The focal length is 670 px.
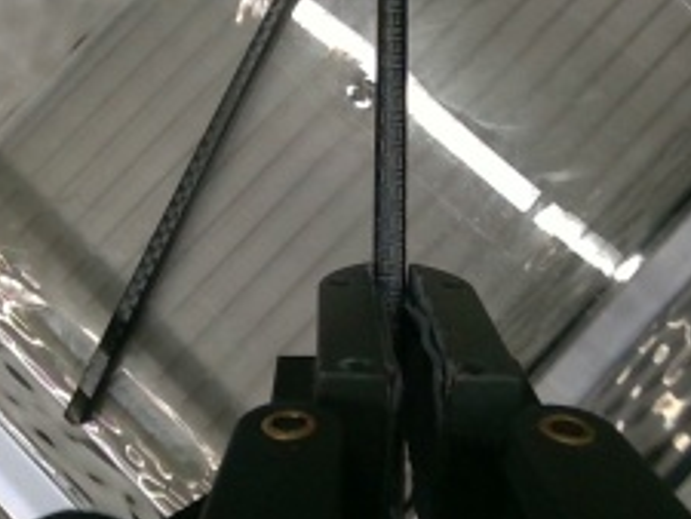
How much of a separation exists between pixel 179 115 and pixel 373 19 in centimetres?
6.5

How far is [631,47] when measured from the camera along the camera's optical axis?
19.4 cm

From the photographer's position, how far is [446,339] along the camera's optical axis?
0.266 ft

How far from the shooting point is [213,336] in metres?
0.20

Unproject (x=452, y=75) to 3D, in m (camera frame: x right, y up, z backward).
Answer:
(0.031, 0.054, -0.198)

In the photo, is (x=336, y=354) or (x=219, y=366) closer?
(x=336, y=354)

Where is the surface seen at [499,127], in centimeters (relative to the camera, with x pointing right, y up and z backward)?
(4.4, 3.8, -19.5)

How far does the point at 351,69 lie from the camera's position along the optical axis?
0.20 m

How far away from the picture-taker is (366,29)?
20.1 centimetres

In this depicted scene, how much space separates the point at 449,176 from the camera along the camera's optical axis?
0.640 feet

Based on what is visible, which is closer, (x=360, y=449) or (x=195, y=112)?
(x=360, y=449)

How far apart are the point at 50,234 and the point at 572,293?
156 mm

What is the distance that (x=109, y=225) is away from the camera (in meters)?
0.20

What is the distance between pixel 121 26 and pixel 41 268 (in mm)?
79

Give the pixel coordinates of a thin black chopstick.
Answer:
(388, 96)

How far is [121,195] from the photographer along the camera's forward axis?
202 mm

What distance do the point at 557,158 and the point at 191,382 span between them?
124 millimetres
